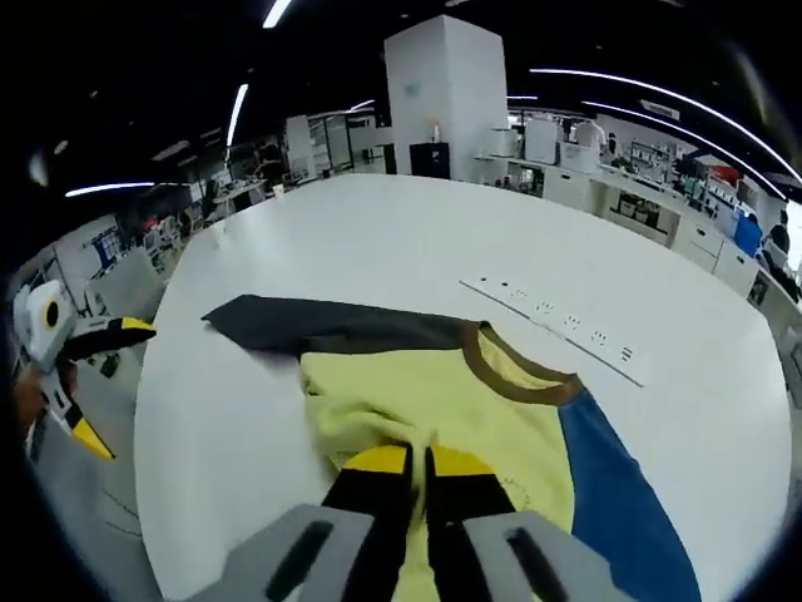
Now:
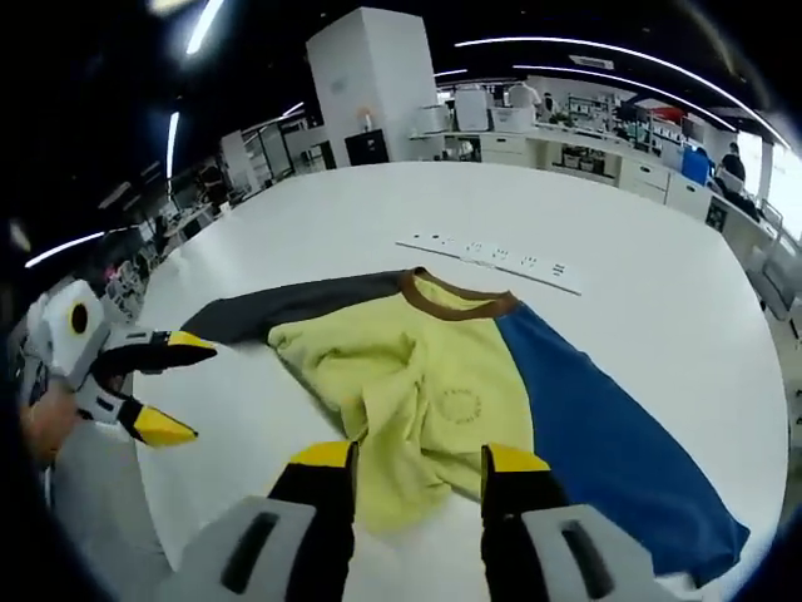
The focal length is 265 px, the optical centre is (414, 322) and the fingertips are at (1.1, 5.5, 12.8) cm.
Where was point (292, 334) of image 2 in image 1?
[327, 368]
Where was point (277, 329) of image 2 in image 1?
[312, 355]
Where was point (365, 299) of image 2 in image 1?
[420, 346]
